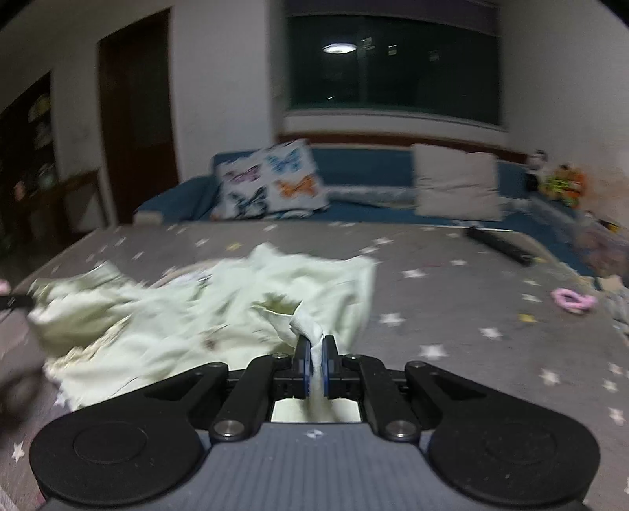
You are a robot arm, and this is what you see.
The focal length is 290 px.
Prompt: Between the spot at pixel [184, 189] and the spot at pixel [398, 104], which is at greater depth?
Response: The spot at pixel [398, 104].

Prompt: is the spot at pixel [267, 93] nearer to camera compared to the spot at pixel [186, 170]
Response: Yes.

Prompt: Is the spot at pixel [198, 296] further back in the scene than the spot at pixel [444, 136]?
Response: No.

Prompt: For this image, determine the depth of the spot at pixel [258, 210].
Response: 1.56 m.

